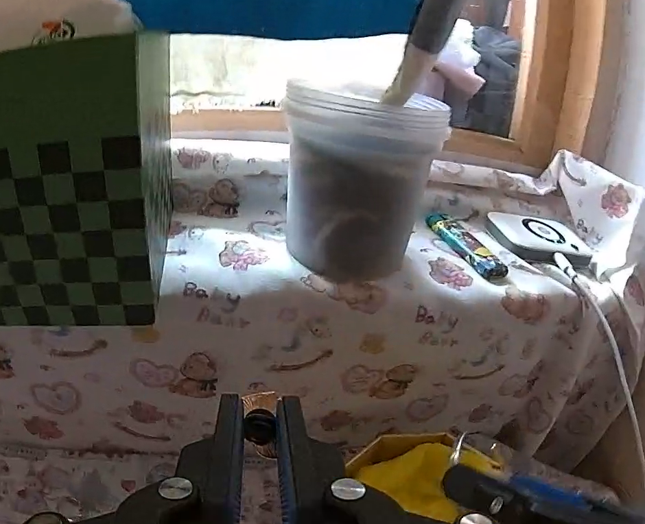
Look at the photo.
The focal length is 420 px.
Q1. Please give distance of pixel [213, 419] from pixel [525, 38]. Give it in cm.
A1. My estimate is 44.6 cm.

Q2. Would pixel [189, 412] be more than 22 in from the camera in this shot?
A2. nope

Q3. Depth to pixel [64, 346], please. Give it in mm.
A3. Pixel [64, 346] sits about 202 mm away.

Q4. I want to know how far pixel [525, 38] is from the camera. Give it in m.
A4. Looks like 0.351 m.

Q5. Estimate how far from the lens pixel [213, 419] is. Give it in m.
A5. About 0.255 m.

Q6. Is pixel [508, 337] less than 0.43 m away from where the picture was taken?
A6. yep

